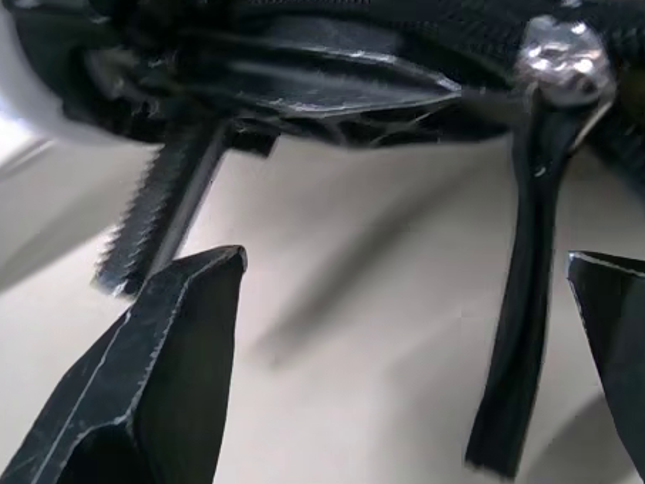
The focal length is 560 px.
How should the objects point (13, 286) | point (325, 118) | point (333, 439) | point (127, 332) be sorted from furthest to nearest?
point (13, 286) > point (333, 439) > point (325, 118) > point (127, 332)

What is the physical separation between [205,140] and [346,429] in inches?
2.90

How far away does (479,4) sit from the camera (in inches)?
3.16

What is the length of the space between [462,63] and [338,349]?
88 mm

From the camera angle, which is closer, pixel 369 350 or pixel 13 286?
pixel 369 350

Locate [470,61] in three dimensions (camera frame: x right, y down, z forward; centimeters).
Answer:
(2.2, -2.6, 7.9)

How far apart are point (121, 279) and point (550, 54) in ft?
0.28

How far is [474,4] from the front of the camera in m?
0.08

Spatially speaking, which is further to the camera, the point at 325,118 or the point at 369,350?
the point at 369,350

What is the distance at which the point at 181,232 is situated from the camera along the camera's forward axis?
122 mm

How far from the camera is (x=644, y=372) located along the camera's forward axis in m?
0.08

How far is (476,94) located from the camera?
0.08m

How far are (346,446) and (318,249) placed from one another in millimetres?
56

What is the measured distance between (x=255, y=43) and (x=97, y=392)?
63 millimetres

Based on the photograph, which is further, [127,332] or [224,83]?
[224,83]

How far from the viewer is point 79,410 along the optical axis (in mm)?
62

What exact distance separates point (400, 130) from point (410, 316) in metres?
0.06

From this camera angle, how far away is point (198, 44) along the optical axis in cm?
10.4

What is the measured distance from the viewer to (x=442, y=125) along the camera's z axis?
92 mm

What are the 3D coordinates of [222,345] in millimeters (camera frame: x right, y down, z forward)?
(-17, 17, 97)

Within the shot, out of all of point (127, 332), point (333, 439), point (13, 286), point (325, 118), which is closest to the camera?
point (127, 332)

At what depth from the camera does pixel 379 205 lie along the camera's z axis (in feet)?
0.54

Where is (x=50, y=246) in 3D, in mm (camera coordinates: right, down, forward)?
(-104, 2, 222)
